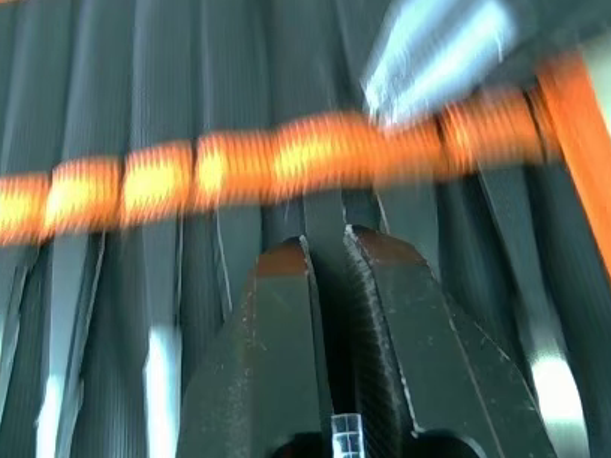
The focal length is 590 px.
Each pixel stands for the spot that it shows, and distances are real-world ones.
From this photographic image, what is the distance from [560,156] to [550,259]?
0.020 m

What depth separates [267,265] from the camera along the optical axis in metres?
0.086

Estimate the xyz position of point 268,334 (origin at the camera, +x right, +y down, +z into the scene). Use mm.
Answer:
(-4, 12, 68)

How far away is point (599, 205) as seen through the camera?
0.345 feet

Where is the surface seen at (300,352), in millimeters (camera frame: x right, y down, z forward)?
(-1, 13, 65)

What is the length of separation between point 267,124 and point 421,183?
1.24 inches

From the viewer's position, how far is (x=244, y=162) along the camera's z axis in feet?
0.363

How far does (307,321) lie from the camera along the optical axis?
2.73 inches

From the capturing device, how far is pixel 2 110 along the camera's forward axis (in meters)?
0.126

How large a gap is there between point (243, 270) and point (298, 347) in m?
0.042

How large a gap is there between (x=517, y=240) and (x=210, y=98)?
0.206 feet

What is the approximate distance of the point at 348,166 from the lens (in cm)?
10.7

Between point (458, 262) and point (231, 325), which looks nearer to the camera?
point (231, 325)

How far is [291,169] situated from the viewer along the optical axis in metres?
0.109

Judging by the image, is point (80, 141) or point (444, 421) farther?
point (80, 141)

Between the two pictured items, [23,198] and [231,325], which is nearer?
[231,325]

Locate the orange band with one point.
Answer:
(168, 177)

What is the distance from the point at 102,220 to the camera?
111 mm
